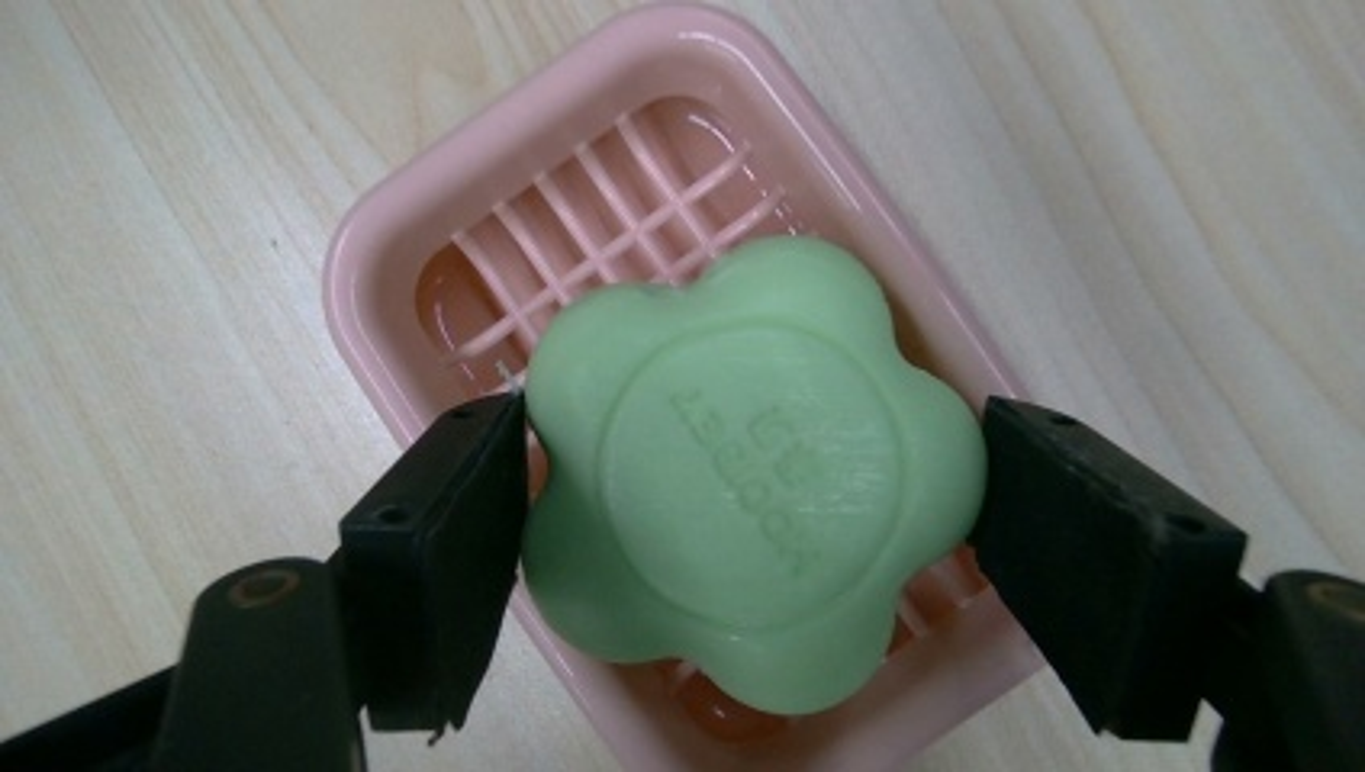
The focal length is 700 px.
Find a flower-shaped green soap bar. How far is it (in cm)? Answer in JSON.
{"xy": [764, 484], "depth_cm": 8.8}
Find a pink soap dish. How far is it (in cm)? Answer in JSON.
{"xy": [661, 152], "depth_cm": 12.0}
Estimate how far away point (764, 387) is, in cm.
7.8
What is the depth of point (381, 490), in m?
0.07
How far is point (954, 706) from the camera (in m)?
0.11
